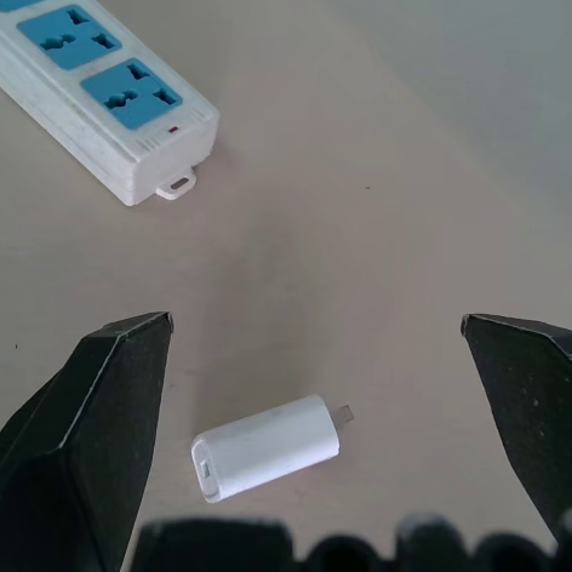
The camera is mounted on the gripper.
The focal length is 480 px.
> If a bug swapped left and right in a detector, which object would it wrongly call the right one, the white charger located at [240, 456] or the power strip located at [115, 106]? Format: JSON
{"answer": "the power strip"}
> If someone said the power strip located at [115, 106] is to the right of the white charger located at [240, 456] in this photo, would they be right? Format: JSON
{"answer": "no"}
